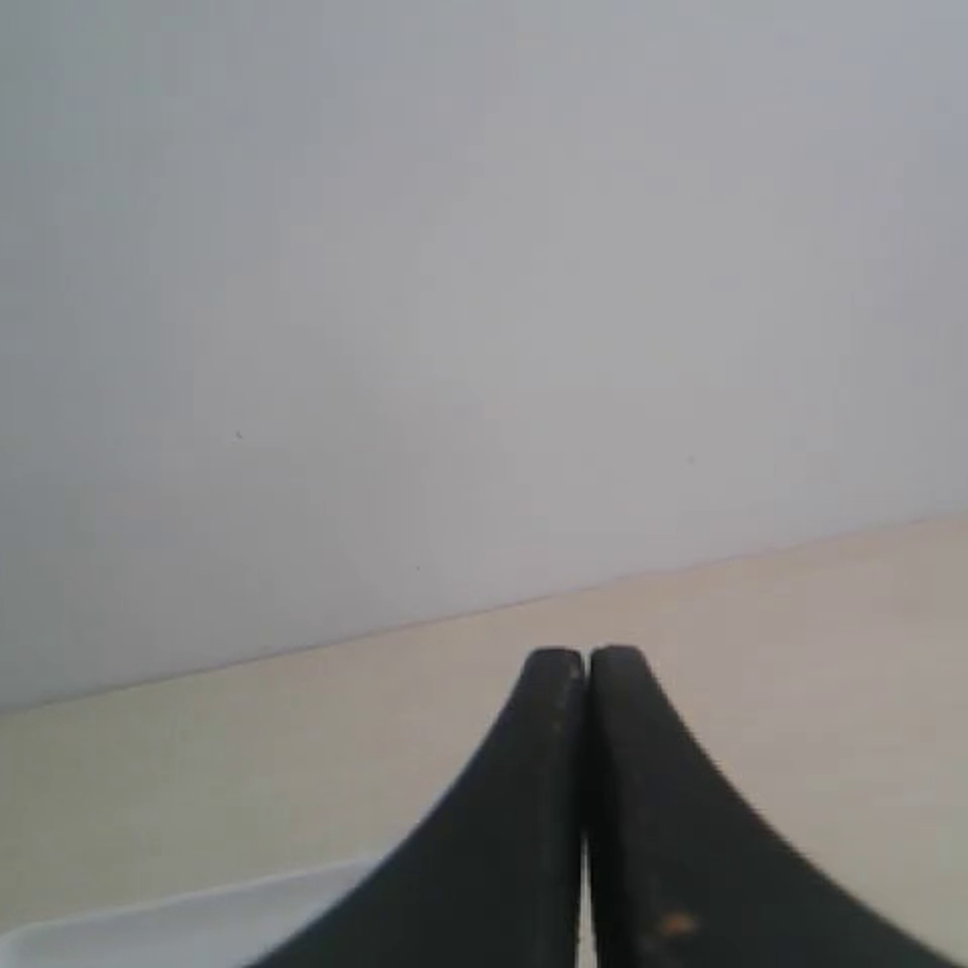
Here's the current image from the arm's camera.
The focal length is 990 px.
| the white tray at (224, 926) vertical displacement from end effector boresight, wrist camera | down: 28.9 centimetres |
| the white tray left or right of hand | left |
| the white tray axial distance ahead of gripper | 25.2 centimetres |
